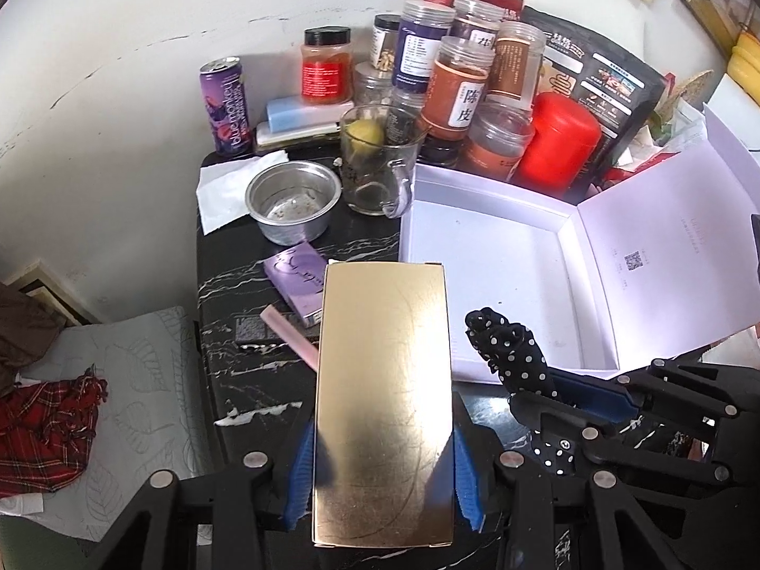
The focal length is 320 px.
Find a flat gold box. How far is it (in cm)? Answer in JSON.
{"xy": [384, 379], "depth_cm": 10.1}
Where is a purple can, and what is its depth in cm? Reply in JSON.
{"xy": [226, 107], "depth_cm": 31.8}
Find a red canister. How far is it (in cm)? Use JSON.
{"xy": [561, 141], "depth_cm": 31.6}
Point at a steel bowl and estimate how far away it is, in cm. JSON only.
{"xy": [294, 199], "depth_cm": 35.4}
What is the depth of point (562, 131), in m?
0.304
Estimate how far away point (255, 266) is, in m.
0.318
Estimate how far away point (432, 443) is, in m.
0.096
